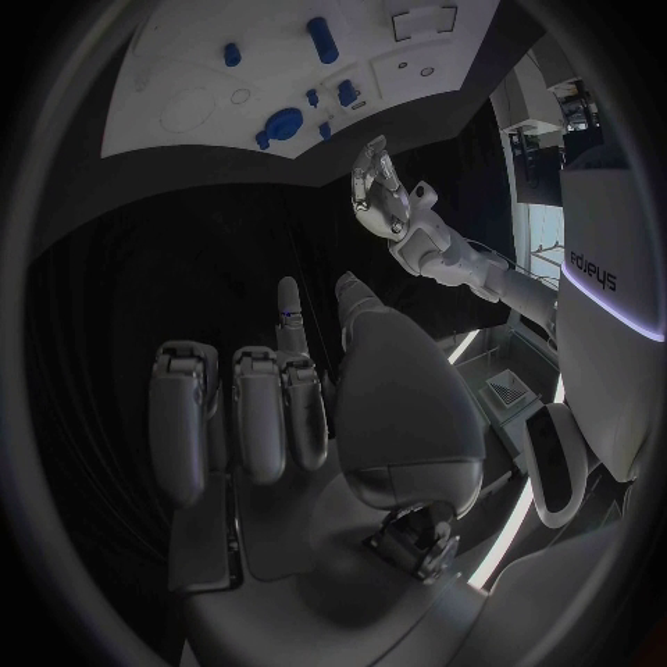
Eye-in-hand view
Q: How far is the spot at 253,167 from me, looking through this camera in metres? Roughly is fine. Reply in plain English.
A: As far as I can tell, the spot at 253,167 is 0.33 metres from the camera.
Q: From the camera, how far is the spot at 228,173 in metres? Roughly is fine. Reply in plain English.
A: The distance from the camera to the spot at 228,173 comes out to 0.29 metres.
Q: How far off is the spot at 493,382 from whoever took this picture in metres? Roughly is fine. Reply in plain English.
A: The spot at 493,382 lies at roughly 1.88 metres from the camera.
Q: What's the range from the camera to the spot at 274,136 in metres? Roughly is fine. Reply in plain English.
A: Relative to the camera, the spot at 274,136 sits at a depth of 0.23 metres.
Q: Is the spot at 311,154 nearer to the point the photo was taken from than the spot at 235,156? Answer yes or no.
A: No
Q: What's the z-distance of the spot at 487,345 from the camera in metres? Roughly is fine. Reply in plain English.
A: The distance from the camera to the spot at 487,345 comes out to 2.18 metres.
